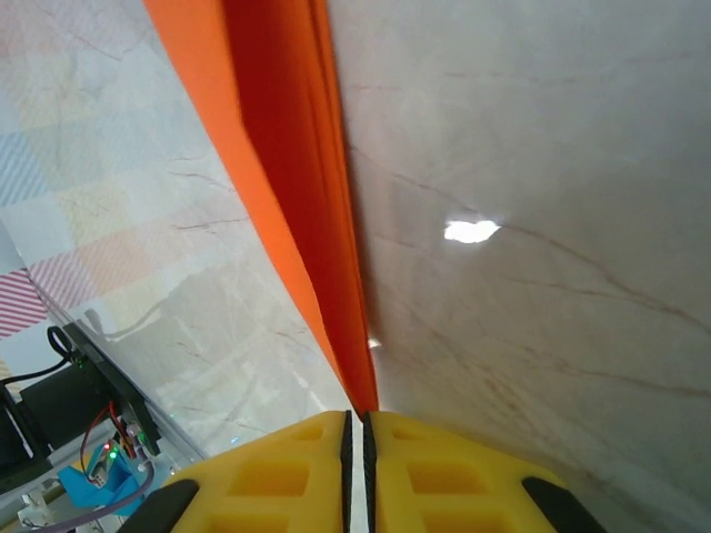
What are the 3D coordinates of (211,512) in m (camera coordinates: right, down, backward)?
(-0.018, 0.032, -0.056)

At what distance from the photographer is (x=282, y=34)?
6.7 cm

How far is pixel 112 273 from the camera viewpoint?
233mm

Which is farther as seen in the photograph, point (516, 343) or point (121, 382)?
point (121, 382)

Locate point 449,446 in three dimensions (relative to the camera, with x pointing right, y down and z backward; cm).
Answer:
(1.6, 2.9, -7.2)

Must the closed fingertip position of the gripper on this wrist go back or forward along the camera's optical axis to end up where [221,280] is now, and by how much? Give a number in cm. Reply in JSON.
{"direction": "forward", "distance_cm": 4.2}

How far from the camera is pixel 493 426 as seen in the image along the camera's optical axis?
77 mm

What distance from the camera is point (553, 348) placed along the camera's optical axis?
0.06m

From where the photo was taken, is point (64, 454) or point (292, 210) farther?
point (64, 454)

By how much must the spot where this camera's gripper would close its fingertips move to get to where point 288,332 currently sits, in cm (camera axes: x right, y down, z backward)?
(-1.8, -1.8, -2.5)

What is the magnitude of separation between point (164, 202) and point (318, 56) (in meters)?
0.09

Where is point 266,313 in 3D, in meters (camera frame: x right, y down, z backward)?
(-0.024, 0.013, -0.122)

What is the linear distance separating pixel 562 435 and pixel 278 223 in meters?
0.06

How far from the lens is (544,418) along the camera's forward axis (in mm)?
68

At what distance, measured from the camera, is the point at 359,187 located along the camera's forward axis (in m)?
0.07

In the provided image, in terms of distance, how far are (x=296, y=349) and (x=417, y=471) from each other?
57 millimetres

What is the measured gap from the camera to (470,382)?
7.6 centimetres

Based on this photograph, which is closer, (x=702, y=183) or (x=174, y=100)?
(x=702, y=183)

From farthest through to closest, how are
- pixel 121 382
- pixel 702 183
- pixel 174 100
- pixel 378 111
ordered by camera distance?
pixel 121 382
pixel 174 100
pixel 378 111
pixel 702 183

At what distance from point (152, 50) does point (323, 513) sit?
0.349 ft

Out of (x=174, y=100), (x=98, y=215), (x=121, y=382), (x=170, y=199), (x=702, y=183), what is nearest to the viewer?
(x=702, y=183)

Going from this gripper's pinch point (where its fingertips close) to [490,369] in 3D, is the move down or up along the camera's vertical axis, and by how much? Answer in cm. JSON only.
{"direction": "up", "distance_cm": 1.8}

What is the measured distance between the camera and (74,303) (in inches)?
15.34

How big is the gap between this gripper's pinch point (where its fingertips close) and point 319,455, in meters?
0.03

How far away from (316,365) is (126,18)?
9.9cm

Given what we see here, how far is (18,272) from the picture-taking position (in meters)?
0.61
